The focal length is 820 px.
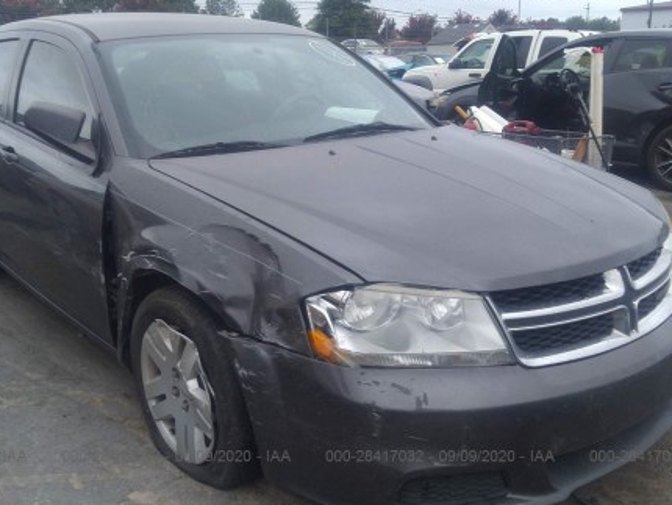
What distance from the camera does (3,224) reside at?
4.15 metres

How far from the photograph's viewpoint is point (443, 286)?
2.32 metres

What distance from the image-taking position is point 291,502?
2.84 meters

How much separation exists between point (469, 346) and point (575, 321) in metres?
0.38

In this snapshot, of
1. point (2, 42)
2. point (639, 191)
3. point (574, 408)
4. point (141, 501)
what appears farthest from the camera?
point (2, 42)

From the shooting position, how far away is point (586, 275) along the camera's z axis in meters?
2.49

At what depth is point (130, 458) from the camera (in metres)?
3.12

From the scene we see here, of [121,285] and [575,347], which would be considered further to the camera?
[121,285]

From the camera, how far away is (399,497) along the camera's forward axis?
7.61ft

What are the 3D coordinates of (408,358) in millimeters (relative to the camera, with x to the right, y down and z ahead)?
(202, 297, 2277)

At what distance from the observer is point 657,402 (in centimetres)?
261

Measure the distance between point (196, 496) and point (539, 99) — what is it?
19.9 ft

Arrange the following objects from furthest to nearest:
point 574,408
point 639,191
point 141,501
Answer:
1. point 639,191
2. point 141,501
3. point 574,408

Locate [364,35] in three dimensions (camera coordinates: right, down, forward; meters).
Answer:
(1.68, -12.70, 47.96)

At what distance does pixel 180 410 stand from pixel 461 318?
1.15 meters

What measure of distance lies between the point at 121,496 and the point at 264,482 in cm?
51

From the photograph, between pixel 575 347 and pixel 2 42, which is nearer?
pixel 575 347

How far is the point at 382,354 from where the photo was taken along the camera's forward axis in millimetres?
2279

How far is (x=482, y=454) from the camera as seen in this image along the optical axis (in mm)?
2260

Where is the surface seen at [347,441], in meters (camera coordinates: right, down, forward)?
(0.03, 0.53, 2.27)

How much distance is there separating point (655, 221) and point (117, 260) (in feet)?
6.62

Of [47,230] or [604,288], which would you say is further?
[47,230]

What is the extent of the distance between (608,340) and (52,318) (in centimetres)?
322
